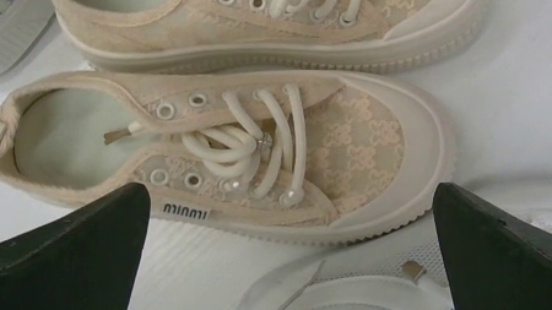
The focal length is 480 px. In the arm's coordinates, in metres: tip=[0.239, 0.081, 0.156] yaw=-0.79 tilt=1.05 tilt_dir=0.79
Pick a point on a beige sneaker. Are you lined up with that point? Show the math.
Beige sneaker: pixel (281, 156)
Where the gripper would land if it went straight down: (294, 204)
Offset right in the image ≈ -0.006 m
Offset up in the image ≈ 0.022 m
Image right, in the arm's axes = (cos(yaw), sin(yaw)) = (cos(-0.79), sin(-0.79)) = (0.704, -0.710)
Image up, in the arm's axes = (-sin(yaw), cos(yaw)) = (0.710, 0.704)
Move = offset right · image right + offset up · image up = -0.006 · (0.704, -0.710) + 0.022 · (0.710, 0.704) = (0.011, 0.020) m
New position = tip + move = (0.239, 0.081) + (0.011, 0.020) = (0.250, 0.101) m
Length of the move = √(0.011² + 0.020²) = 0.023 m
Lined up (within 0.02 m)? 0.023 ≥ 0.02, so no
